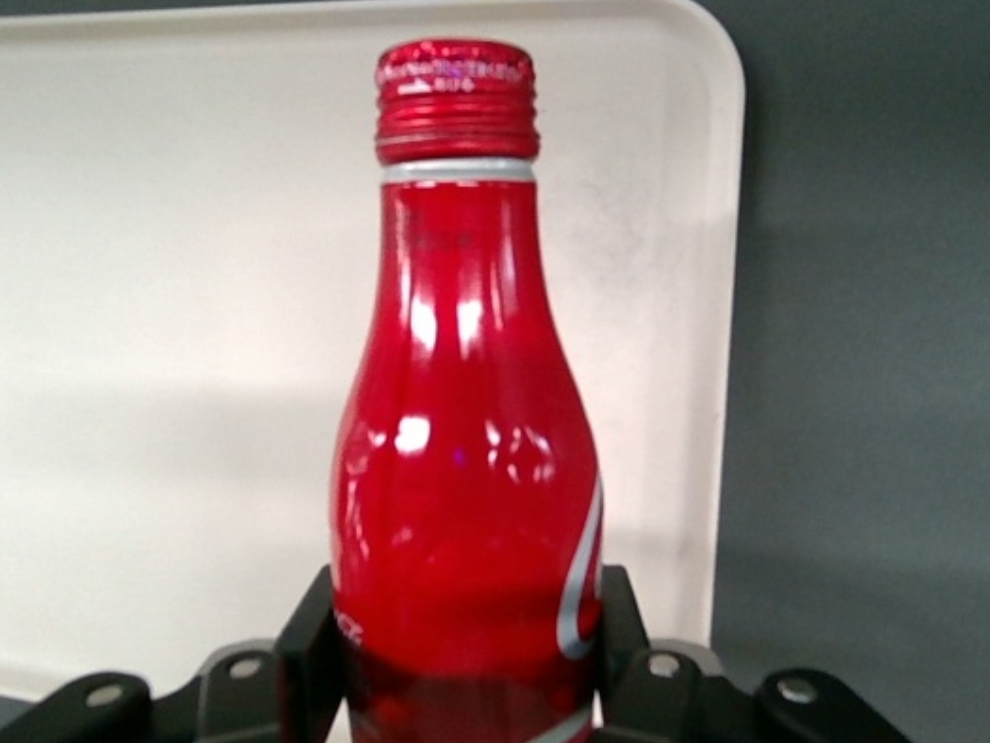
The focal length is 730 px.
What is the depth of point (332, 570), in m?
0.129
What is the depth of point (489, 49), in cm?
11.6
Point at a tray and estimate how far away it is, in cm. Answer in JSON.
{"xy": [138, 191], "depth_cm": 28.9}
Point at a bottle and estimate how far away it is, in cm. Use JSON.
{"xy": [466, 496], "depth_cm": 11.6}
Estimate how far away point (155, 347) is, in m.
0.291
